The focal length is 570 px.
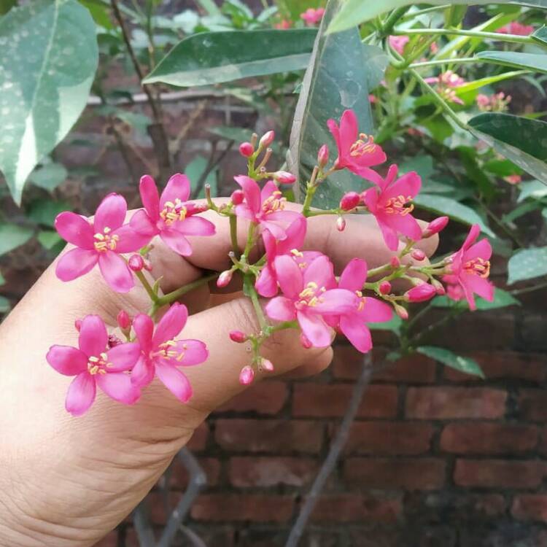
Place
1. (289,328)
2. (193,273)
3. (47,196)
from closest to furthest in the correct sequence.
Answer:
(289,328) → (193,273) → (47,196)

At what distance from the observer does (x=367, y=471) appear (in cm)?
114

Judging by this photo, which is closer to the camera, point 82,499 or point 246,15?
point 82,499

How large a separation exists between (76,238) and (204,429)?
2.66 ft

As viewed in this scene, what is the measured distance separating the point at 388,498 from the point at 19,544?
2.83 feet

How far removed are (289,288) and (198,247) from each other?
20 cm

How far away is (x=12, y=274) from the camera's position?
995 millimetres

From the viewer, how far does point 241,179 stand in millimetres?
328

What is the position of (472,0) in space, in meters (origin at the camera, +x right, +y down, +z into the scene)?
(0.09, -0.12, 0.26)

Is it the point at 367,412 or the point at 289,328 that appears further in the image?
the point at 367,412

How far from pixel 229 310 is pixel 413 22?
417mm

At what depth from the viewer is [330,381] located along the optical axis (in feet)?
3.52

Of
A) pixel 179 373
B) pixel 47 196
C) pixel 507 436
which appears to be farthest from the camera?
pixel 507 436

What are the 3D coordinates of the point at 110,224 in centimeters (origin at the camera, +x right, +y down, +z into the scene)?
(-10, -3, 35)

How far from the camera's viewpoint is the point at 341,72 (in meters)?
0.38

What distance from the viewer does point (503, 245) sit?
2.41ft

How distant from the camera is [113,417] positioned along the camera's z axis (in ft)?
1.38

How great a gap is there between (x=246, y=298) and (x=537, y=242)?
68 cm

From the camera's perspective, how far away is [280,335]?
417 mm

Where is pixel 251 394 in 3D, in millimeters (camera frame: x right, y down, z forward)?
(-42, 228, 1069)

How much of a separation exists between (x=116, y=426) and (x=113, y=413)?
11mm

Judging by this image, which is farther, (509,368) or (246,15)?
(509,368)

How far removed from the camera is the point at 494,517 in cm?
118
